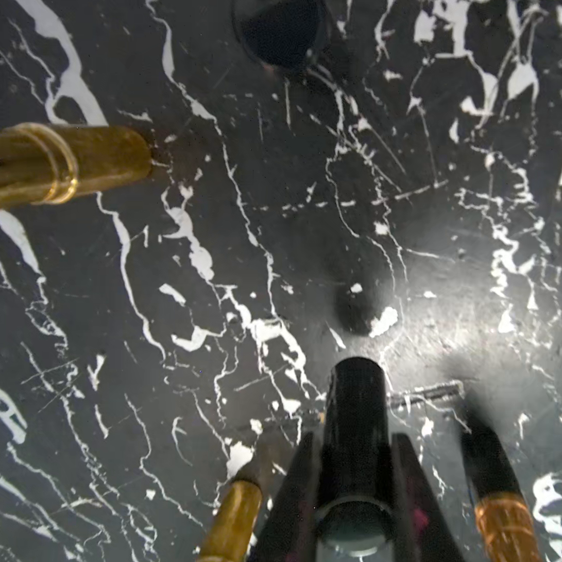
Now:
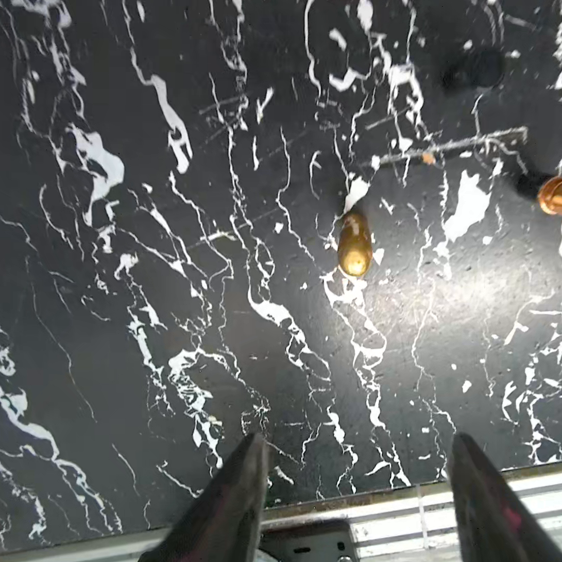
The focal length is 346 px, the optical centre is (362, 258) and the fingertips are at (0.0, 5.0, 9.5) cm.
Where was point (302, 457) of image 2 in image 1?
out of view
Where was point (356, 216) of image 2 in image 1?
[243, 483]
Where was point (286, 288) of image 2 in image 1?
[176, 551]
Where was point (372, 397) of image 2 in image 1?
out of view
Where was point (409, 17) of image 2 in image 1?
[264, 261]
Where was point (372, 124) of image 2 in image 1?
[242, 385]
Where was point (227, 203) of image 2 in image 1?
[83, 471]
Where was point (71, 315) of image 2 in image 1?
out of view
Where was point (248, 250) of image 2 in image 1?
[120, 516]
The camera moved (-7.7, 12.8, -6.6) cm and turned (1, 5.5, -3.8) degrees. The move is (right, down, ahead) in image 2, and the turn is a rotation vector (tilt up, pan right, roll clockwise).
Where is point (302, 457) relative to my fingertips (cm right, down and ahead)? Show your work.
Match in image 1: out of view, so can't triangulate
Depth by eye ≈ 28.9 cm
Right of the camera ≈ -5.0 cm
Down from the camera ≈ 15.6 cm
From the fingertips = (right, down, depth) - fingertips = (-5.0, 15.6, 28.9) - (0.0, 5.0, 9.5) = (-5.0, 10.6, 19.4) cm
If I closed now, would that point be between the fingertips? no
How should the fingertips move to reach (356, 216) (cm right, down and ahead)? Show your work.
Match in image 1: (243, 483)
Lens distortion: small
Without the rotation = (243, 483) rotated by (-1, -5.5, 3.8) degrees = (187, 491)
Disparity in y = 491 - 216 = 275 px
Pixels from centre = 491 - 258 = 233 px
Depth = (focal length × move down - pixels from centre × move ahead) / disparity = (346 × 12.8 - 233 × (-6.6)) / 275 = (4428.8 - (-1537.8)) / 275 = 5966.6 / 275 = 21.7 cm
Right of the camera = (x - centre x) × depth / focal length = (356 - 362) × 21.7 / 346 = -0.4 cm
Down from the camera = (y - centre y) × depth / focal length = (216 - 258) × 21.7 / 346 = -2.6 cm
From the fingertips = (right, down, depth) - fingertips = (-0.4, -2.6, 21.7) - (0.0, 5.0, 9.5) = (-0.4, -7.6, 12.2) cm
If I closed now, would that point be between the fingertips? no
